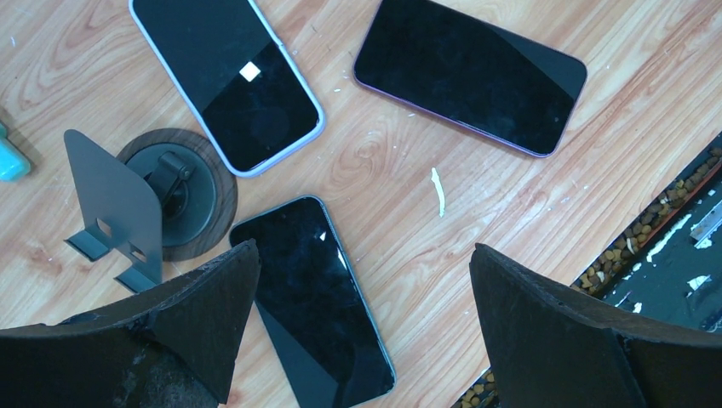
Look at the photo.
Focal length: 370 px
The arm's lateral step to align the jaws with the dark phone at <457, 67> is 6 centimetres to the right.
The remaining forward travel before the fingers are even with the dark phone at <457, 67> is 15 centimetres.
